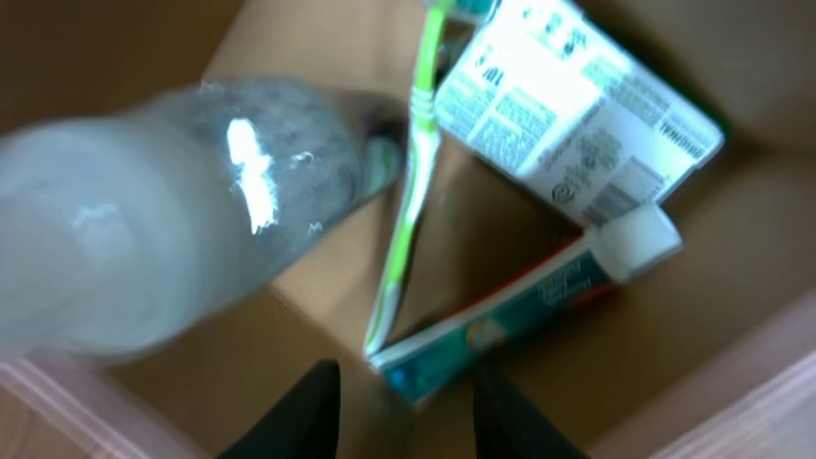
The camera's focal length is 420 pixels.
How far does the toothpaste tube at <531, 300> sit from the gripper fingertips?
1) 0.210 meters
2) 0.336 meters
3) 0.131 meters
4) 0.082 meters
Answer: 4) 0.082 meters
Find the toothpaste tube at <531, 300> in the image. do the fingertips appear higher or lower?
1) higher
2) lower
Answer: 2) lower
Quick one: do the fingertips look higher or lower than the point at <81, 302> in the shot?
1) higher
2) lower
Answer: 2) lower
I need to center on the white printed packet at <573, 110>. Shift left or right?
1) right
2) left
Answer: 1) right
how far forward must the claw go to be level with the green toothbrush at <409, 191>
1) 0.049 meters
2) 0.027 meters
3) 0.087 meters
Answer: 3) 0.087 meters
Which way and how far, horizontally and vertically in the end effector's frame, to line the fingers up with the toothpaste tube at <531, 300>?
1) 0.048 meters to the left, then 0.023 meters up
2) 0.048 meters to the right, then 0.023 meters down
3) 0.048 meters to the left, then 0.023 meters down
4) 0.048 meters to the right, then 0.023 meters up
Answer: 2) 0.048 meters to the right, then 0.023 meters down
